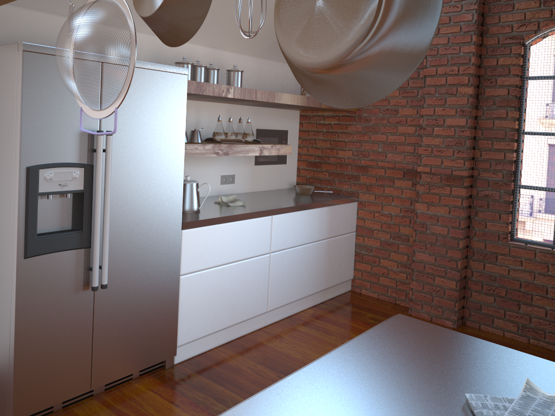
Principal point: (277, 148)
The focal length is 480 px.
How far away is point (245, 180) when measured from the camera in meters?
4.22

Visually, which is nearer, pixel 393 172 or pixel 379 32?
pixel 379 32

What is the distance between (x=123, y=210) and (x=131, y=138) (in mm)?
380

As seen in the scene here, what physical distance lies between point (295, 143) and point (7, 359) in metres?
3.09

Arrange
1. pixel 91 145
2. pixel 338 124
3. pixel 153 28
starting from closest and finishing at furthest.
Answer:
pixel 153 28, pixel 91 145, pixel 338 124

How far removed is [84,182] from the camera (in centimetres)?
232

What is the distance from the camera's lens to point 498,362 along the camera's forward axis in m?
1.17

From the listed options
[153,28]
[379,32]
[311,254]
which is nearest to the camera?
[379,32]

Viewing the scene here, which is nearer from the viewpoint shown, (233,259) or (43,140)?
(43,140)

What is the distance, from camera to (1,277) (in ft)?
7.30

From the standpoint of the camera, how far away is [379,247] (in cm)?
419

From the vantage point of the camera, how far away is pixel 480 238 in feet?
11.9

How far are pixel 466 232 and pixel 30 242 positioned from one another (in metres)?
2.98

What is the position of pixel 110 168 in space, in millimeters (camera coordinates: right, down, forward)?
(-827, 100, 2368)

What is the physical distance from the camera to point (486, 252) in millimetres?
3602

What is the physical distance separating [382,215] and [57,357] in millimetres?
2751

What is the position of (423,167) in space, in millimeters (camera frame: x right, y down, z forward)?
(1152, 155, 3776)

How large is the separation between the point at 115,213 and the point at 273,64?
7.78ft

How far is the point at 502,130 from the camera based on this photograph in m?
3.53

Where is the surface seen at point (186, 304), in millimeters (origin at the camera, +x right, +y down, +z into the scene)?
(-548, 946, 2879)

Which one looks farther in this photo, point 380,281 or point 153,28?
point 380,281

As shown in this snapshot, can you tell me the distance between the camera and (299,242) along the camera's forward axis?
3.70 metres

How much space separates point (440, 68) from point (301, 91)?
115 cm
